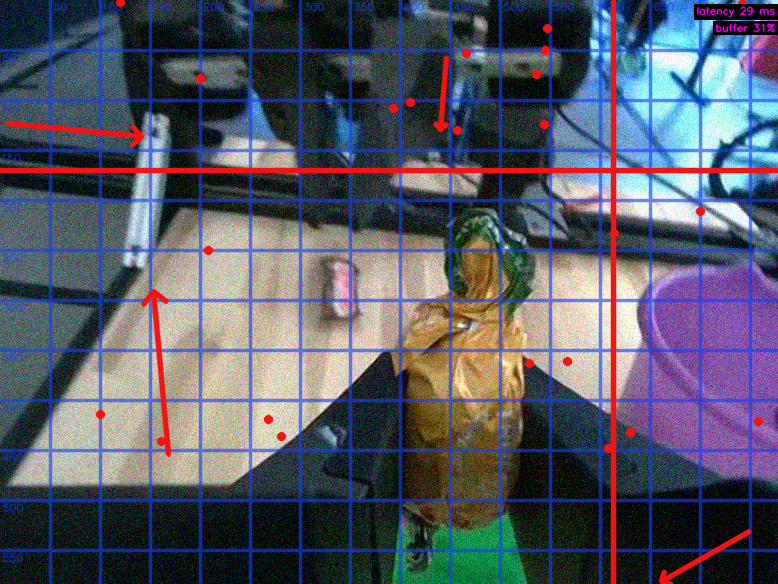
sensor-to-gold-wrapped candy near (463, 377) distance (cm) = 8
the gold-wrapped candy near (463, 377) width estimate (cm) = 2
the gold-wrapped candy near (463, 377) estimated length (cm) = 5
